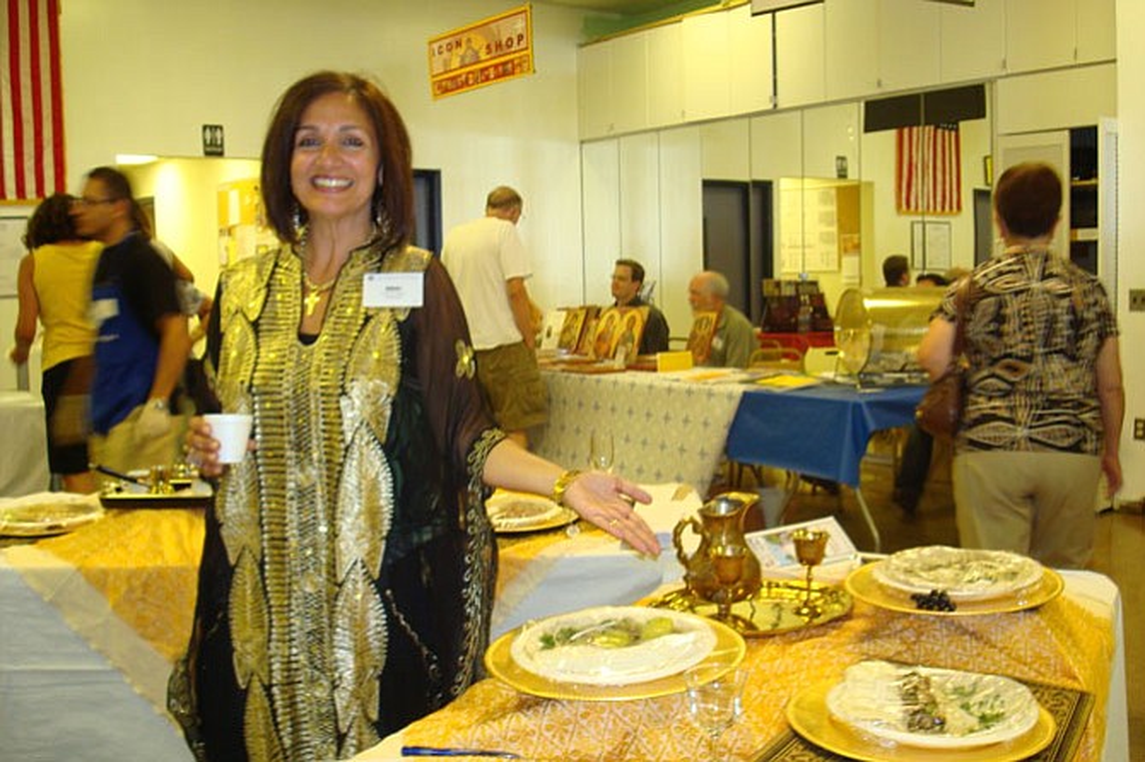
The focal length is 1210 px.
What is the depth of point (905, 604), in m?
1.886
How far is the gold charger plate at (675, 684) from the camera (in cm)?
146.5
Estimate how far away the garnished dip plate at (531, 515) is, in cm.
273.8
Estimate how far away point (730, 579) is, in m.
1.837
